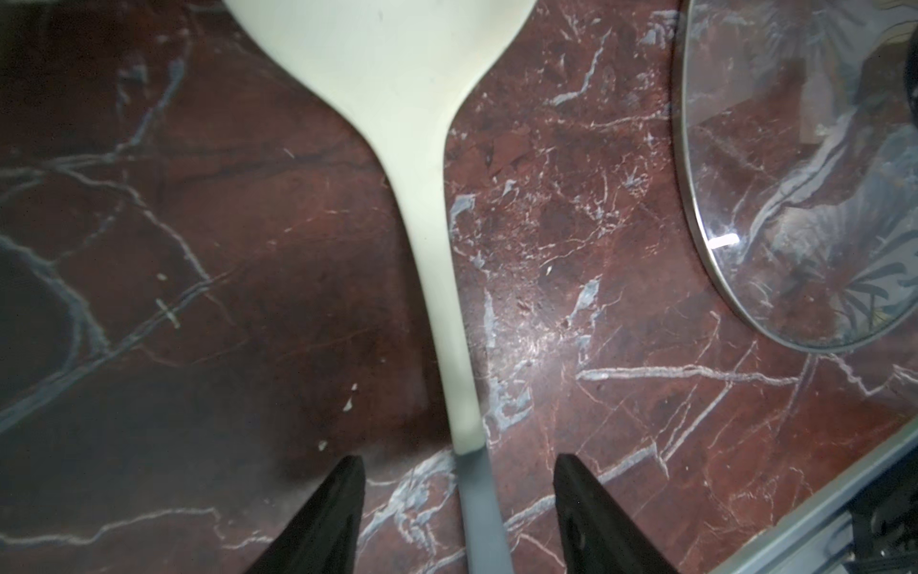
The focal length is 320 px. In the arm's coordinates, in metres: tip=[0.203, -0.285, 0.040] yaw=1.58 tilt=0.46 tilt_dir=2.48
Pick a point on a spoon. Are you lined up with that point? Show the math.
Spoon: at (393, 60)
Where the gripper would land: (436, 419)
Gap right in the image: about -0.014 m
Gap up in the image: about 0.111 m
Image right, in the arm's axes = (cos(yaw), sin(yaw)) = (cos(1.58), sin(1.58)) = (-0.009, 1.000)
Image up, in the arm's axes = (-sin(yaw), cos(yaw)) = (-1.000, -0.009)
Move = gap right * image right + gap up * image up = -0.014 * (-0.009, 1.000) + 0.111 * (-1.000, -0.009) = (-0.111, -0.015) m
Goal = tip + move = (0.203, -0.285) + (-0.111, -0.015) = (0.092, -0.300) m
Length of the move = sqrt((-0.111)^2 + (-0.015)^2) = 0.112 m
Lined up (within 0.02 m)? 0.112 >= 0.02, so no
